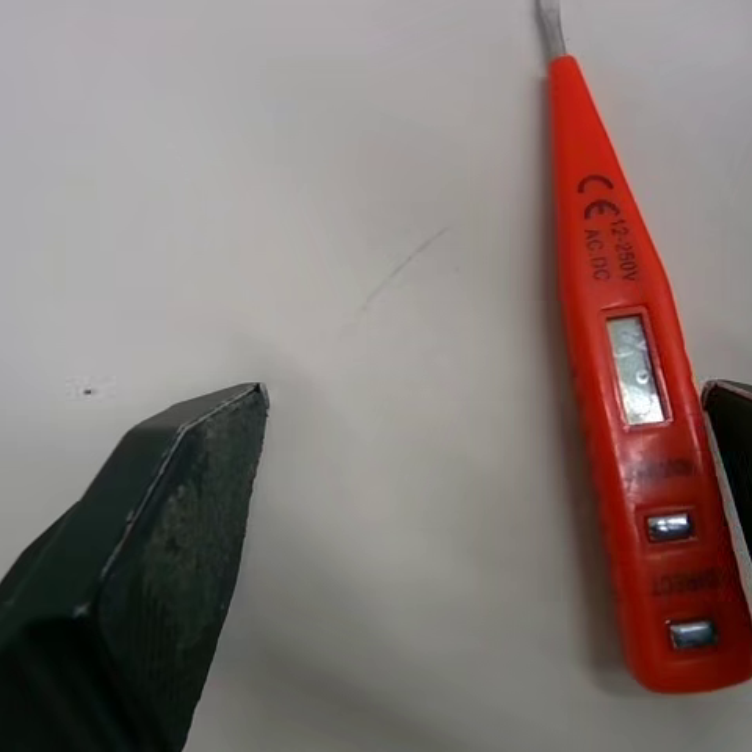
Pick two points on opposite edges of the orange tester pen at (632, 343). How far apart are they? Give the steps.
True size ≈ 1.8 cm
Edges: (571, 357), (682, 332)
Size in pixels = √((682 - 571)² + (357 - 332)²) = 114 px
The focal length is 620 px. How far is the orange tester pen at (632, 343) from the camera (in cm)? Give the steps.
Depth = focal length · true size / size in pixels = 620 · 1.8 / 114 = 9.8 cm
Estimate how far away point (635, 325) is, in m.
0.10
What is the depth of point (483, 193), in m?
0.11
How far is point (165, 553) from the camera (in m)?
0.06
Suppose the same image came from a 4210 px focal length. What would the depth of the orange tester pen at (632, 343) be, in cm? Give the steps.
Depth = focal length · true size / size in pixels = 4210 · 1.8 / 114 = 66.5 cm
